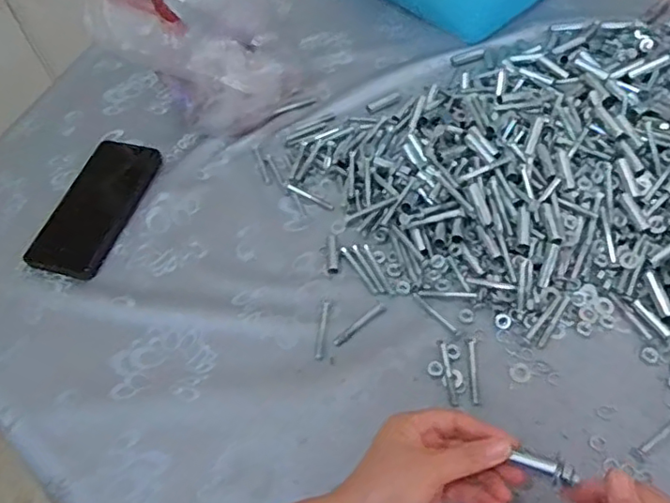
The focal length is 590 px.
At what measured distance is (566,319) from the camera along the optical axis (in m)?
0.501

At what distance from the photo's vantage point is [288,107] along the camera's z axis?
67.3 cm

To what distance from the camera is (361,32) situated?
29.82 inches

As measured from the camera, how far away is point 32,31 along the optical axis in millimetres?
1282

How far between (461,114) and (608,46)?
8.17 inches

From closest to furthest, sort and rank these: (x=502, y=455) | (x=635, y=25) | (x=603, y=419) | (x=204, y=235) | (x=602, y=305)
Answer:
(x=502, y=455), (x=603, y=419), (x=602, y=305), (x=204, y=235), (x=635, y=25)

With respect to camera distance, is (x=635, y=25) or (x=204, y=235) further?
(x=635, y=25)

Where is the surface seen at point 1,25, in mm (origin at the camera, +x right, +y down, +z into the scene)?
(-691, -467, 1222)

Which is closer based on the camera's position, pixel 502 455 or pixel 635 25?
pixel 502 455

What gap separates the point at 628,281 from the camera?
0.510 meters

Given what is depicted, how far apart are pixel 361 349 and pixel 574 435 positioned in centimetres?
17.9

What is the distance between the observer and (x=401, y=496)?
14.74 inches

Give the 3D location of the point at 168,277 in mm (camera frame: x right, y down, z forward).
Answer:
(-158, 25, 560)

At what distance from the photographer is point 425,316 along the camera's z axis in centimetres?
51.6

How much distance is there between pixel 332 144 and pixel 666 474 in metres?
0.419

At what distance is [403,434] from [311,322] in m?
0.150

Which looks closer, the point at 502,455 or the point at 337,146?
the point at 502,455

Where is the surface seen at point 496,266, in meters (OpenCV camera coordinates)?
(0.144, 0.013, 0.526)

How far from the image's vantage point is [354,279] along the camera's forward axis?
1.772 ft

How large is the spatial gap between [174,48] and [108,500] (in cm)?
40.2

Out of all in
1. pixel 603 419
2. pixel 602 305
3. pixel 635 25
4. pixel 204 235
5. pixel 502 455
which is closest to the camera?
pixel 502 455

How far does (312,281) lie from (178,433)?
0.564ft

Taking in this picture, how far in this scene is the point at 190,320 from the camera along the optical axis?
534 millimetres
